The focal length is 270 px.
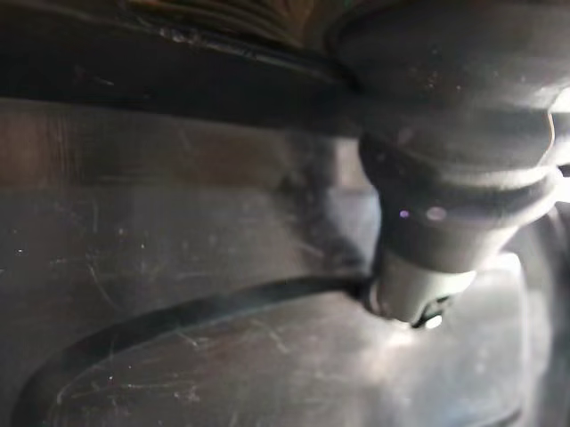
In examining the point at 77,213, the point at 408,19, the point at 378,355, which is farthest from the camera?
the point at 378,355

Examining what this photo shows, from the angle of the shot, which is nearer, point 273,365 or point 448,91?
point 448,91

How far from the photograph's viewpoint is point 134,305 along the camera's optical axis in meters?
0.087

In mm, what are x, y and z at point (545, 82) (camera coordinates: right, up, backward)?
(53, 29, -56)

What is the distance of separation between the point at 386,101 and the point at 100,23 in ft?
0.243

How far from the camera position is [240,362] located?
0.324ft

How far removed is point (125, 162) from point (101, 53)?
0.029m

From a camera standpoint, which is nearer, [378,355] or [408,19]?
[408,19]

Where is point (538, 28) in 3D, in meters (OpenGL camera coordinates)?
(0.048, 0.037, -0.052)

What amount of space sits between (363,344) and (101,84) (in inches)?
5.20

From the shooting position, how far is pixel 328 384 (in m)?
0.111

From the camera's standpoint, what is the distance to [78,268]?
0.082 m

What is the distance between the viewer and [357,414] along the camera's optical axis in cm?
11.7

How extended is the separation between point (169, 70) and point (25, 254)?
2.63 inches

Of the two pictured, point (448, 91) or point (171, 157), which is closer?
point (448, 91)

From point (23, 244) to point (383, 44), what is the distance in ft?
0.365

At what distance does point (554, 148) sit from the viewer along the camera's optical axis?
60 millimetres

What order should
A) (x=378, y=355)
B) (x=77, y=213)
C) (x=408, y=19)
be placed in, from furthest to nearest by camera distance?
(x=378, y=355)
(x=77, y=213)
(x=408, y=19)

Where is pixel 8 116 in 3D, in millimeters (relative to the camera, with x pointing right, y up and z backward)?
(-81, 30, -75)

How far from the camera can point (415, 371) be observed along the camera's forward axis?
128 millimetres

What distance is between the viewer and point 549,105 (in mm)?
58

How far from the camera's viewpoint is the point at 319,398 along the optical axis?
0.110 meters
